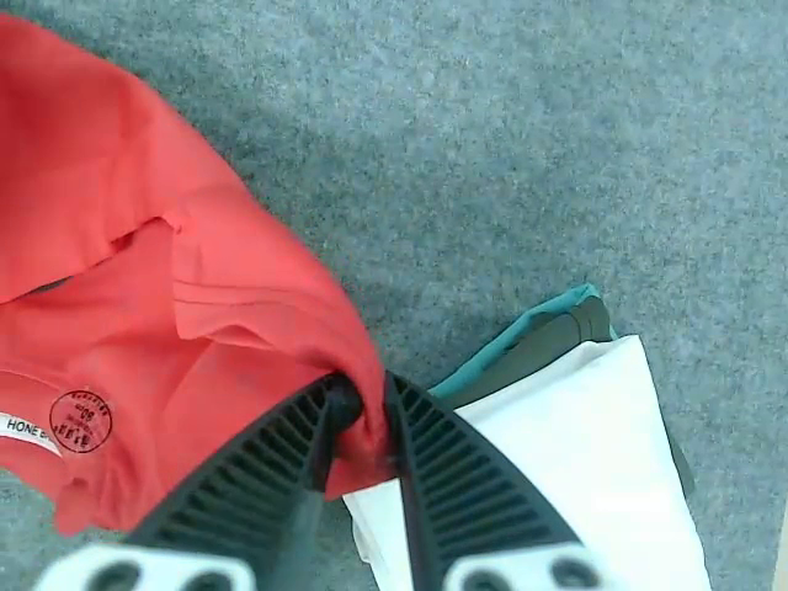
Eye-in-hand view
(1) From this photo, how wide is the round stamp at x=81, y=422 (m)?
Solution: 0.024
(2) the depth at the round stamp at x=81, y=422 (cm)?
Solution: 20.8
